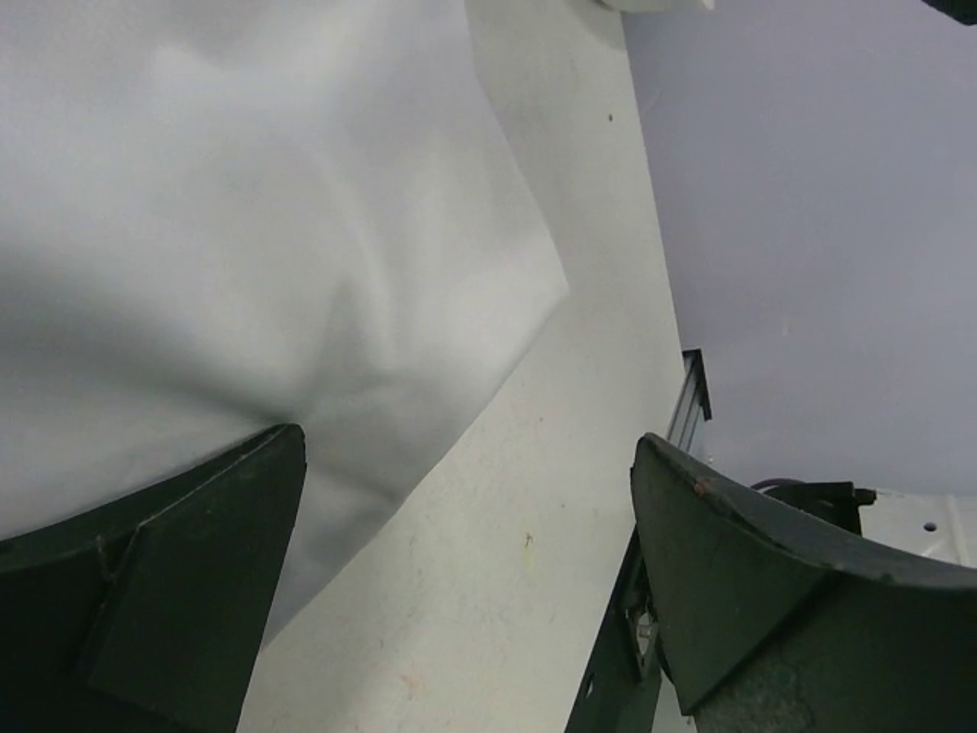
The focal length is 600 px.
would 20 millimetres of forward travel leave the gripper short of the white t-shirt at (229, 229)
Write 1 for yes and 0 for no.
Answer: 1
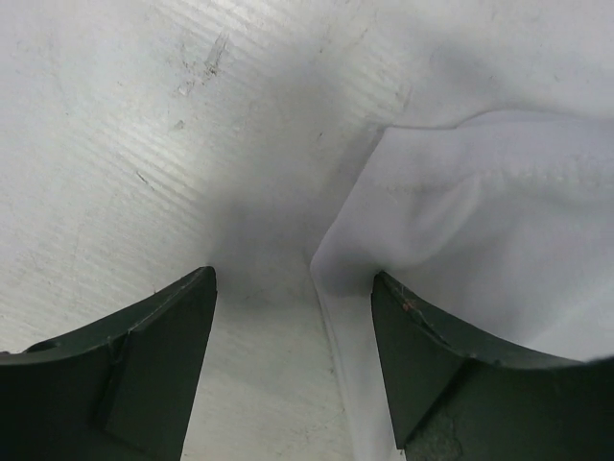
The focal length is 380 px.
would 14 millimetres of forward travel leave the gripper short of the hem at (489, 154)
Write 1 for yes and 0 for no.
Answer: 1
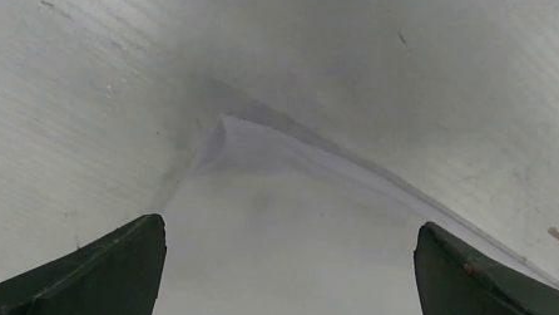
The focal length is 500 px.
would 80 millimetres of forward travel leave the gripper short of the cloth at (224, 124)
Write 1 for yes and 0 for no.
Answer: 0
